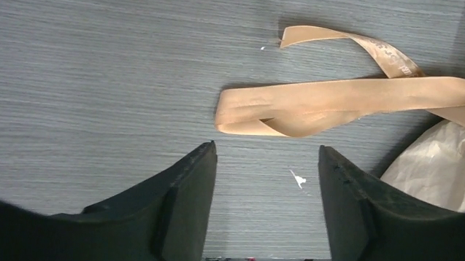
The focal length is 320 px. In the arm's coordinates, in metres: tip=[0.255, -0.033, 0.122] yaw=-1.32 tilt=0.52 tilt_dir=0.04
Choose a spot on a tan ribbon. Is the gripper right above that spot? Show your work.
Tan ribbon: at (293, 110)
Going straight down, the gripper lands at: (250, 84)
Gap right in the picture ≈ 0.036 m
Gap up in the picture ≈ -0.023 m
Picture right, in the arm's axes = (cos(yaw), sin(yaw)) = (cos(-1.32), sin(-1.32)) = (0.248, -0.969)
Picture up, in the arm's axes = (-sin(yaw), cos(yaw)) = (0.969, 0.248)
Move = gap right × picture right + gap up × picture up = 0.036 × (0.248, -0.969) + (-0.023) × (0.969, 0.248) = (-0.013, -0.041) m
Target = tip + move = (0.255, -0.033) + (-0.013, -0.041) = (0.242, -0.074) m
Length of the move = √((-0.013)² + (-0.041)²) = 0.043 m
Lined up (within 0.02 m)? 0.043 ≥ 0.02, so no
